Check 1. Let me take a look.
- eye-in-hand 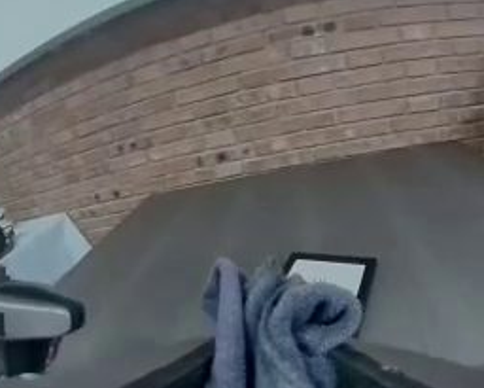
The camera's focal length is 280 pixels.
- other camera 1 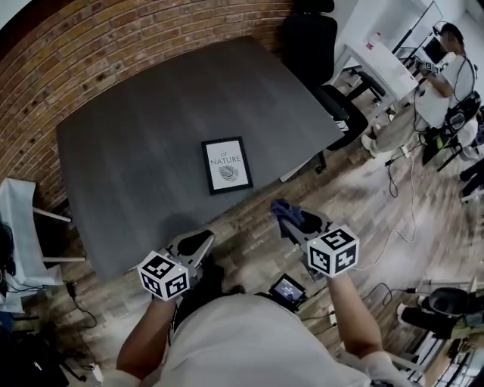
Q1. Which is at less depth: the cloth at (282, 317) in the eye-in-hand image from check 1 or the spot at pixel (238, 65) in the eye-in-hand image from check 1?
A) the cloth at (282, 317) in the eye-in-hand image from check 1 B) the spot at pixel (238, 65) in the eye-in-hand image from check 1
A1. A) the cloth at (282, 317) in the eye-in-hand image from check 1

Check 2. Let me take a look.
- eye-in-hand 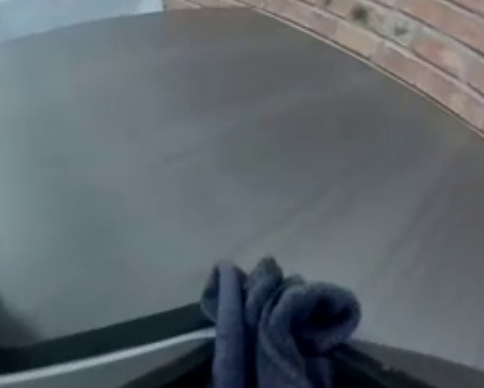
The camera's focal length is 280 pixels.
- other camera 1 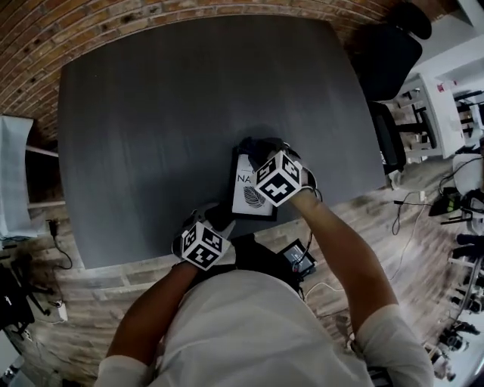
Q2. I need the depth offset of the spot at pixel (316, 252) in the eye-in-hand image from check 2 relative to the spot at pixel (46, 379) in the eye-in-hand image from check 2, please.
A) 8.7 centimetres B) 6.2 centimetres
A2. A) 8.7 centimetres

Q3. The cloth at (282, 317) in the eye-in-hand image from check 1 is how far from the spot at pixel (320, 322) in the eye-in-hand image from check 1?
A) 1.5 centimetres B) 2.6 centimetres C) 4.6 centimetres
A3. A) 1.5 centimetres

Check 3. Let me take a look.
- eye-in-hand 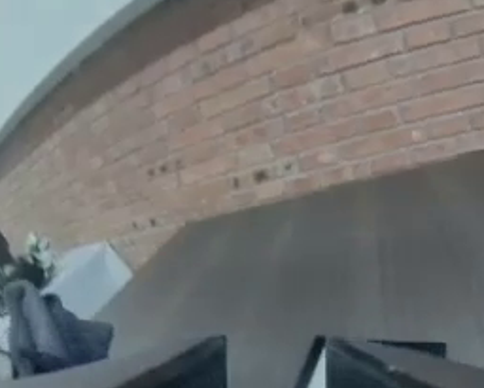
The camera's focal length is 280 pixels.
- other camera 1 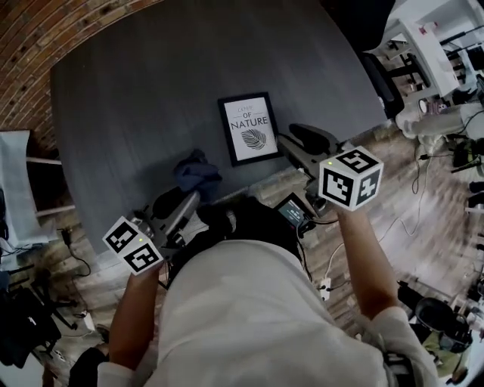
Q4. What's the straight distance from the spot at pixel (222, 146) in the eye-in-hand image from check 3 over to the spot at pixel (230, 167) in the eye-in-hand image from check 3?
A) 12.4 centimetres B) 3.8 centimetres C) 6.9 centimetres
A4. C) 6.9 centimetres

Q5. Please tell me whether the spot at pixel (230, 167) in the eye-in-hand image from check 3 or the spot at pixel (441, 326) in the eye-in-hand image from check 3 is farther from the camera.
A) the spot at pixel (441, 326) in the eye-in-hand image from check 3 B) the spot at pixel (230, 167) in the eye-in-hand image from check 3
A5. B) the spot at pixel (230, 167) in the eye-in-hand image from check 3

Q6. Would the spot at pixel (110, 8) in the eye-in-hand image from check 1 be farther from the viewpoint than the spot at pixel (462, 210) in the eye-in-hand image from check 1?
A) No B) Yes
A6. B) Yes

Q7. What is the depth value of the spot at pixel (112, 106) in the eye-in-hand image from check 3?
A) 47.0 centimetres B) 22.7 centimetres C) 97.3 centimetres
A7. C) 97.3 centimetres

